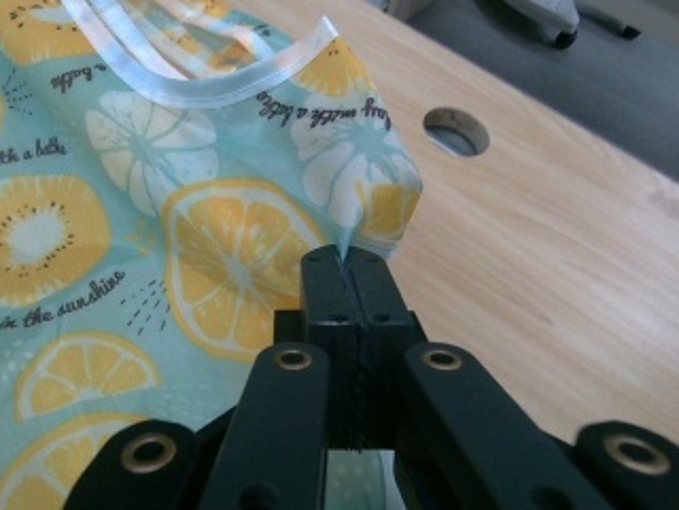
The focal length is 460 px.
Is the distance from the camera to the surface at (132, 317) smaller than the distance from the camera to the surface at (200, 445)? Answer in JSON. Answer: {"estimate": false}
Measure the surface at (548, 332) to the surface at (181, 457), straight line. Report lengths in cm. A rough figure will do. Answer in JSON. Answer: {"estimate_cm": 25}
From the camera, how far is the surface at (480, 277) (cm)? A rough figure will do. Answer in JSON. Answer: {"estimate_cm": 27}
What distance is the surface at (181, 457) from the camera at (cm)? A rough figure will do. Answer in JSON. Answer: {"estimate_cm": 5}
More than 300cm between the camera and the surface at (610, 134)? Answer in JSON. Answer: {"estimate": false}
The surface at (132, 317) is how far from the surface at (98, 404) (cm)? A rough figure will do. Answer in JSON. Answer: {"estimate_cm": 3}
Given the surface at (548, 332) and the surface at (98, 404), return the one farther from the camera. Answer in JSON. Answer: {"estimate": "surface at (548, 332)"}
